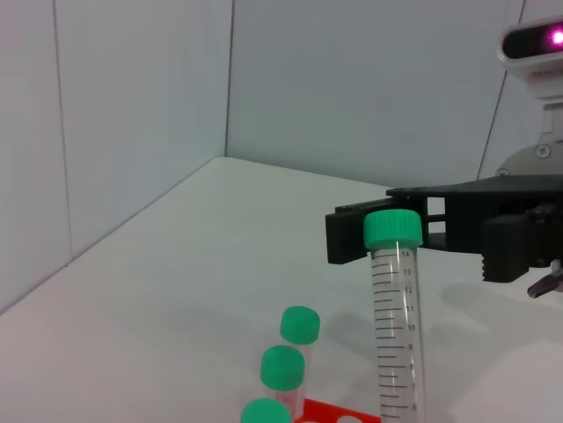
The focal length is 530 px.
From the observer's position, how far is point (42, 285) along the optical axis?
0.485 meters

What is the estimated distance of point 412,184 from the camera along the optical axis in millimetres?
795

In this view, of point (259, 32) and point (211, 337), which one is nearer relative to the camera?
point (211, 337)

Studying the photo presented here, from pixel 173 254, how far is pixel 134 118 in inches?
5.85

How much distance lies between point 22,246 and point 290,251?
268 millimetres

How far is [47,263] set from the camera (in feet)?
1.606

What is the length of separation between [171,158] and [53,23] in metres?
0.274

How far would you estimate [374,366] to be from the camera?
43.6 centimetres

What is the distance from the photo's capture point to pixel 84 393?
377mm

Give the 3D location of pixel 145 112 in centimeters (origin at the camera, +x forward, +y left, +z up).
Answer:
(58.5, 14.1, 11.0)

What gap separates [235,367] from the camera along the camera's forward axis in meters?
0.416

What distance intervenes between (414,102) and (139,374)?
52.7 cm

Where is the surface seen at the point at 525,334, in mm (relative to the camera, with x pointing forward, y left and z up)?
(499, -230, -111)

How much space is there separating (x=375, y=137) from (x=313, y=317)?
0.531m

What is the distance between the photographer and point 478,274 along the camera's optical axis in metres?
0.591

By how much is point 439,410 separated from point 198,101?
1.578 ft

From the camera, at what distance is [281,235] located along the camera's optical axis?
62.5 centimetres

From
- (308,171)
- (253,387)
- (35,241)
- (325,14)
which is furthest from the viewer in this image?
(308,171)

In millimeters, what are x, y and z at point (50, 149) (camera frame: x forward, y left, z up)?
(452, 188, 54)

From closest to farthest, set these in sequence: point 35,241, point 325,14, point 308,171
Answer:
point 35,241
point 325,14
point 308,171

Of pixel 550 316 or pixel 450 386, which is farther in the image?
pixel 550 316

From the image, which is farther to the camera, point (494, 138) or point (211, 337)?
point (494, 138)

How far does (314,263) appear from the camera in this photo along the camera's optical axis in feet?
1.881
